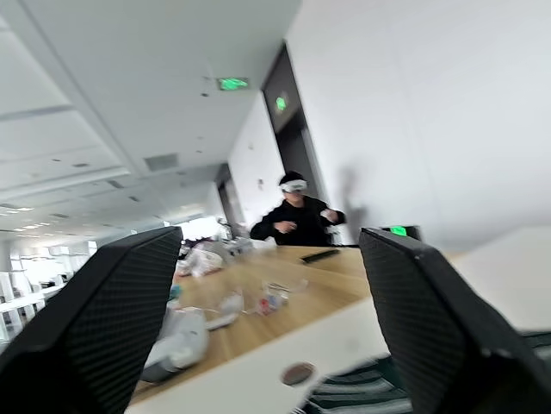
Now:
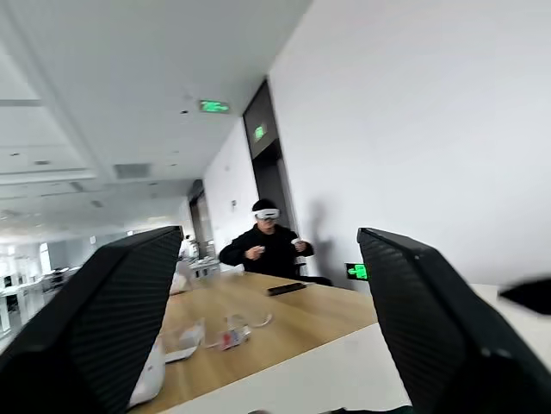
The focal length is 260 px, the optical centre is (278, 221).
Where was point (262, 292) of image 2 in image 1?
[296, 262]
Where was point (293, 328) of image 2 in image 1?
[329, 290]
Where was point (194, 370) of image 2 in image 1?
[235, 333]
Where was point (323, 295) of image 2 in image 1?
[358, 257]
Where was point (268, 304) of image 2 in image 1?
[302, 271]
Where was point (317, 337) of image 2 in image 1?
[354, 294]
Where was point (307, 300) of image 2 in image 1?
[342, 264]
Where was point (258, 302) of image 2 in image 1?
[293, 270]
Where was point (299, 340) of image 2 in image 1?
[336, 298]
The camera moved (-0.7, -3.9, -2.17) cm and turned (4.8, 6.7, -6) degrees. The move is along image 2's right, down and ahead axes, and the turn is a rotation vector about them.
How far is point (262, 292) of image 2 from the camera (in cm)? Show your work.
In image 1: (296, 262)
Lens distortion: small
Without the rotation = (296, 262) rotated by (-4.8, -6.7, 6) degrees = (260, 285)
Parallax in y = 285 − 292 = -7 px, too small to triangulate
Depth by eye ≈ 110.6 cm
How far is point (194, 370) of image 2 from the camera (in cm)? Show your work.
In image 1: (235, 333)
Lens distortion: small
Without the rotation = (235, 333) rotated by (-4.8, -6.7, 6) degrees = (187, 357)
Parallax in y = 357 − 370 = -13 px
Pixels from centre = 357 − 221 = 136 px
Depth = (focal length × move down − pixels from centre × move ahead) ÷ parallax = (260 × (-3.9) − 136 × (-2.17)) ÷ (-13) = (-1014 − (-295.12)) ÷ (-13) = -718.88 ÷ (-13) = 55.3 cm
